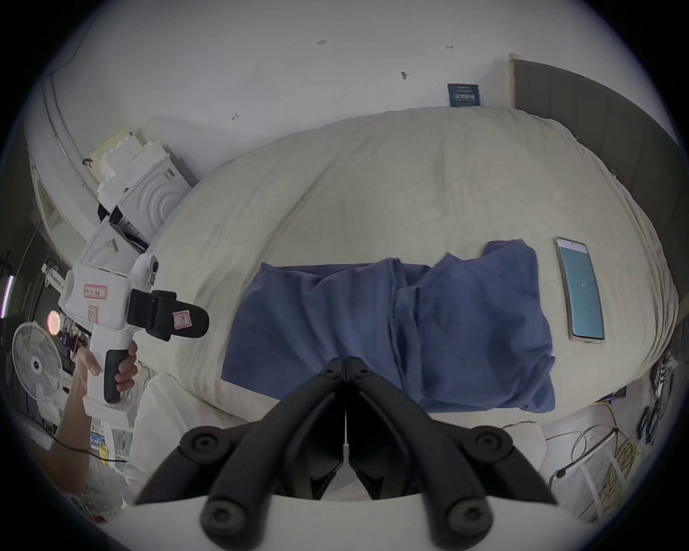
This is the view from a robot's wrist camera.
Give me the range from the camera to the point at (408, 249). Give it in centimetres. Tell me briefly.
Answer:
Looks like 27.5 centimetres.
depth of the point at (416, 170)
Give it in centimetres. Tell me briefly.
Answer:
36.8 centimetres, roughly.
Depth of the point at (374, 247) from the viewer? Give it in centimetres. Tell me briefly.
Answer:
Somewhere near 29.4 centimetres.
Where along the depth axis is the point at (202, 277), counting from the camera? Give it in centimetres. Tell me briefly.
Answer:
39.1 centimetres, roughly.
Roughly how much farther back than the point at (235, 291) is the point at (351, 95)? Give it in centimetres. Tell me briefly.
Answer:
Roughly 44.8 centimetres.
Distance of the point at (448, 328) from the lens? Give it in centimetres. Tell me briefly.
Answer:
About 17.2 centimetres.
